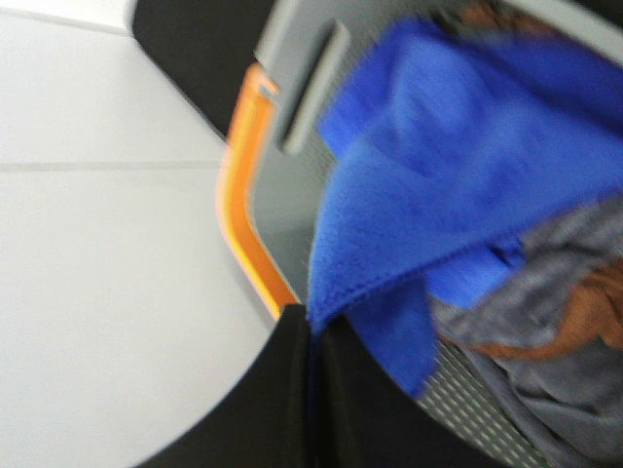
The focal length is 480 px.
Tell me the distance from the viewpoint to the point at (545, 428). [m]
0.356 m

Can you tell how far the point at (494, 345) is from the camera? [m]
0.377 m

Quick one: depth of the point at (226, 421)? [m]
0.069 m

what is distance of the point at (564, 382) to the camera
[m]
0.346 m

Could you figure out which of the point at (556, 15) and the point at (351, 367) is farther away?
the point at (556, 15)

